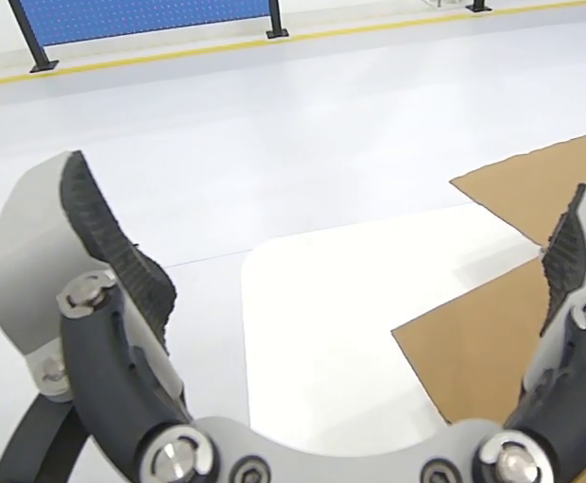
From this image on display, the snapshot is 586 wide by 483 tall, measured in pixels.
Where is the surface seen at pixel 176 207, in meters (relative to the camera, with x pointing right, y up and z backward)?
(-0.402, 0.120, -1.614)

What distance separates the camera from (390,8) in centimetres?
279.9

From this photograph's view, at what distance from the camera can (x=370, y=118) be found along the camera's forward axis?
6.381 ft

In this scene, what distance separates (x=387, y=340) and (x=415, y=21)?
2.903m

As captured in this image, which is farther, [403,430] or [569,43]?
[569,43]

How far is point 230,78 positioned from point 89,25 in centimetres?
95.1

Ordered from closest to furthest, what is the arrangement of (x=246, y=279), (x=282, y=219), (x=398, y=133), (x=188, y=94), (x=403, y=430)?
1. (x=403, y=430)
2. (x=246, y=279)
3. (x=282, y=219)
4. (x=398, y=133)
5. (x=188, y=94)

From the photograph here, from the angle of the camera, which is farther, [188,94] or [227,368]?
[188,94]

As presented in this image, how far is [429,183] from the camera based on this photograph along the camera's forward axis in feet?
5.200

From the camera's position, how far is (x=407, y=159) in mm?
1705

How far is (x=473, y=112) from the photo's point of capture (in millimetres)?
1913

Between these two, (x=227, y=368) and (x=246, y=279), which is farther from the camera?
(x=227, y=368)

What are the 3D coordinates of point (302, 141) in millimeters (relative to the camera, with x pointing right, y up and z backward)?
(40, 413, -1851)

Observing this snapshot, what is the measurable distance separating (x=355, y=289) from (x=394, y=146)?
54.21 inches

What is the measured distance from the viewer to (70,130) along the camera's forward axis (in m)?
2.068

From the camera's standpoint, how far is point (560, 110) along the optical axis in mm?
1879

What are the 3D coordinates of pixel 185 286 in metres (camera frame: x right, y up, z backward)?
(-0.300, -0.124, -1.348)

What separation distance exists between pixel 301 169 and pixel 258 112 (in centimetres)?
50.5

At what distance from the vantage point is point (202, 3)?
254.5 cm

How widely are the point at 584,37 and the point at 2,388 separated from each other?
10.427 ft

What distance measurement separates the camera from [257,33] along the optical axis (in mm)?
2772

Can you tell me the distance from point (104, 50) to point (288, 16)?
1.154 meters

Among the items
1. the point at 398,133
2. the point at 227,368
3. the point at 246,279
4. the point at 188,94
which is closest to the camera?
the point at 246,279
